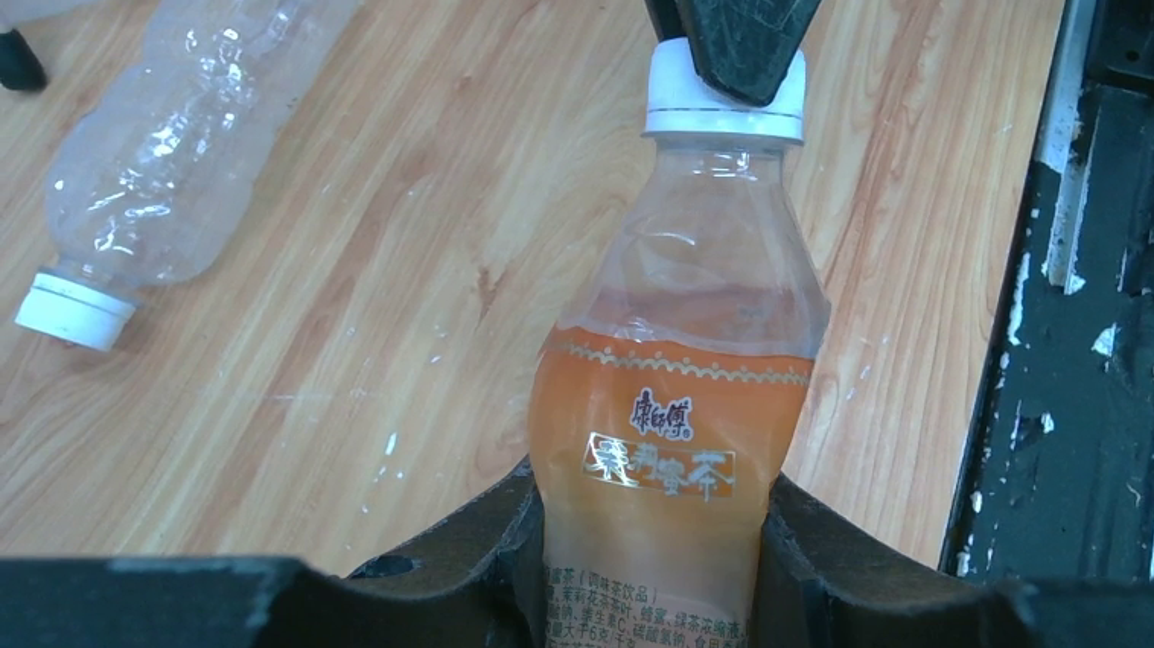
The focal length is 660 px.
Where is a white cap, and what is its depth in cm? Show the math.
Location: (69, 311)
Edges: (66, 339), (84, 286)
Size in the image = sqrt((84 - 66)**2 + (339 - 286)**2) = 56 px
Physical size ~ 2.1 cm
Depth = focal length * physical size / size in the image = 660 * 2.1 / 56 = 24.8 cm
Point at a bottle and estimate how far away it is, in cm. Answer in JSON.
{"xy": [163, 152], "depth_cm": 24.9}
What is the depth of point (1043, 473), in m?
0.245
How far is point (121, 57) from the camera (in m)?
0.331
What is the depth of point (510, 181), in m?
0.297
